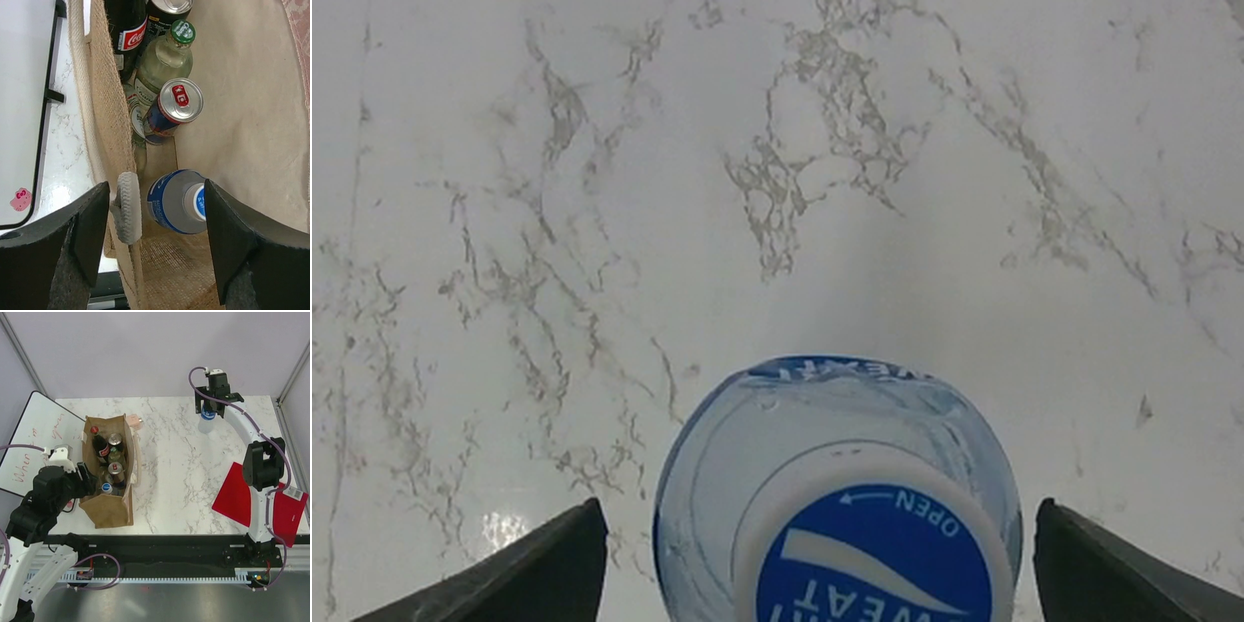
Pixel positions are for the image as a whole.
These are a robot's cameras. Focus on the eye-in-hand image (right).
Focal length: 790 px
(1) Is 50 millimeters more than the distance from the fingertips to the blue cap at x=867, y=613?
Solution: No
